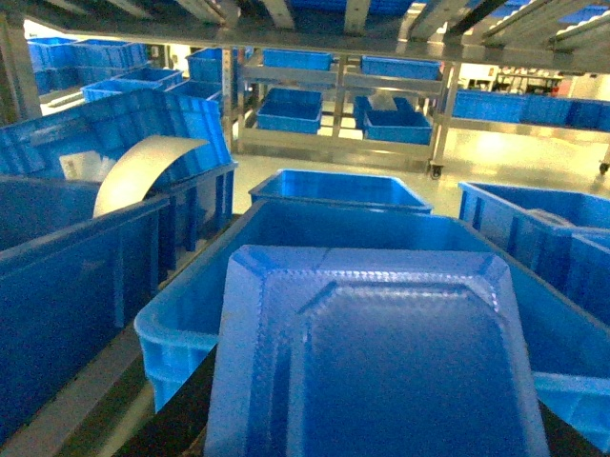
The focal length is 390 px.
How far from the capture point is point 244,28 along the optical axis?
0.85m

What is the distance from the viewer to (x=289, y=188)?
105.0 centimetres

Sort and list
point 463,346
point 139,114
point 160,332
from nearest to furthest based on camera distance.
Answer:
point 463,346 → point 160,332 → point 139,114

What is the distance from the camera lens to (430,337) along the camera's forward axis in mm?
63

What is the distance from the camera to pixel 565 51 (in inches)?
33.14

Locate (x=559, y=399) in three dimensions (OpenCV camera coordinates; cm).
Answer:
(13.7, 9.0, 21.3)

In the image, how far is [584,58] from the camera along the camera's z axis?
2.716ft

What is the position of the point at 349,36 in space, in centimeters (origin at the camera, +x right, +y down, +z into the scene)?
(7.9, -45.1, 85.2)

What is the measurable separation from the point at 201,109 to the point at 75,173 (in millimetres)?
312

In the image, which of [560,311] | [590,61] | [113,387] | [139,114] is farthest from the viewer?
[590,61]

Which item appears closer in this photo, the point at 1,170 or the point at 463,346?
the point at 463,346

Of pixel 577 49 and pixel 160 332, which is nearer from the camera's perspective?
pixel 160 332

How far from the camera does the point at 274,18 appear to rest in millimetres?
766

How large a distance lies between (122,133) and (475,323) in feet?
2.22

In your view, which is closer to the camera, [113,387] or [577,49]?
[113,387]

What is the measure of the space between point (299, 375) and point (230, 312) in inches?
0.67

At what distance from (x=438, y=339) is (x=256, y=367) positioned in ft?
0.10

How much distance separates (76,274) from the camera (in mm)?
394

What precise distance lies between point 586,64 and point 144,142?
2.997ft

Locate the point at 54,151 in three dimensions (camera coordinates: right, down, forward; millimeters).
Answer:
(-429, -144, 633)

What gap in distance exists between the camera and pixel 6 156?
634mm

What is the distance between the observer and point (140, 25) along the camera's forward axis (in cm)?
86.2

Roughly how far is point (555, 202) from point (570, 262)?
0.55 m
